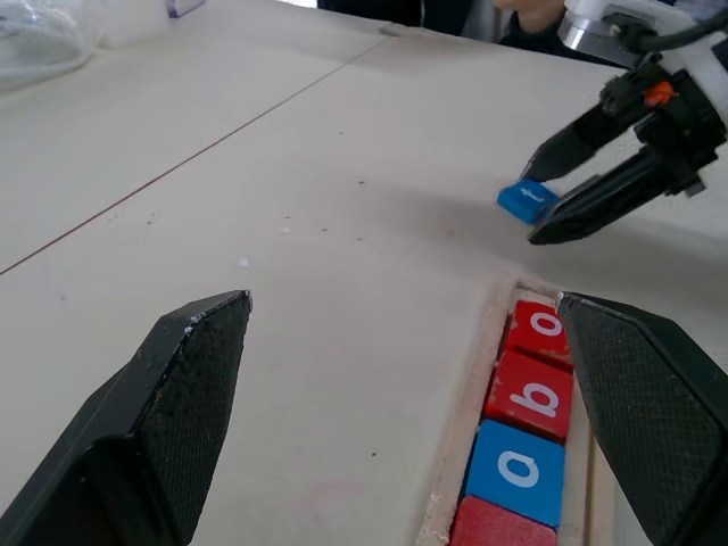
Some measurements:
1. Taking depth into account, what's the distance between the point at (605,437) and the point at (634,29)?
203 mm
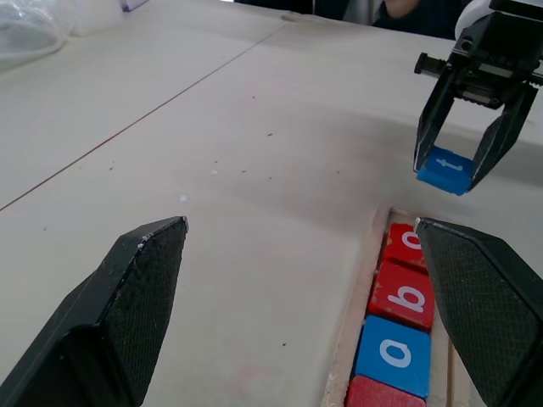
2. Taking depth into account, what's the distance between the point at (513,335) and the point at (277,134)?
258 mm
